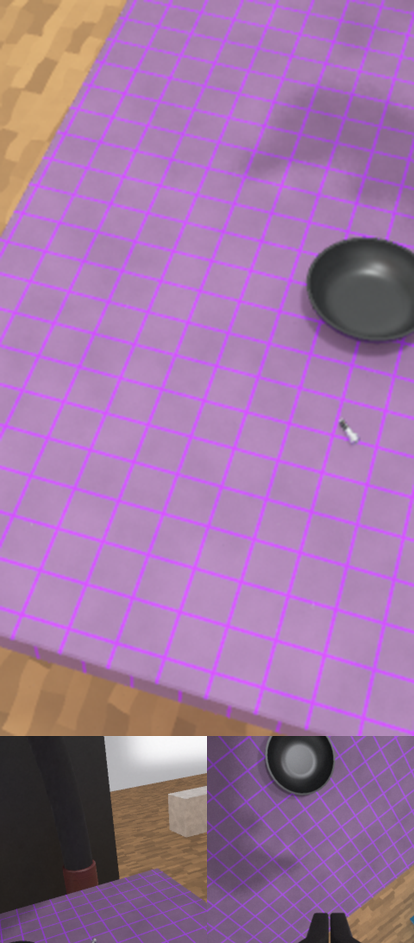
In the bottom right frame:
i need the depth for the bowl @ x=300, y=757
About 38.4 cm
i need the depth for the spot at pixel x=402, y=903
About 140.7 cm
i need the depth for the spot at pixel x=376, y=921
About 141.0 cm
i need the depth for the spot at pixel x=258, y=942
About 47.4 cm
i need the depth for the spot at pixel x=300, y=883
About 45.3 cm
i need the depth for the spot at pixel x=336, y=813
About 42.6 cm
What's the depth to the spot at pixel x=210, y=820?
About 39.1 cm
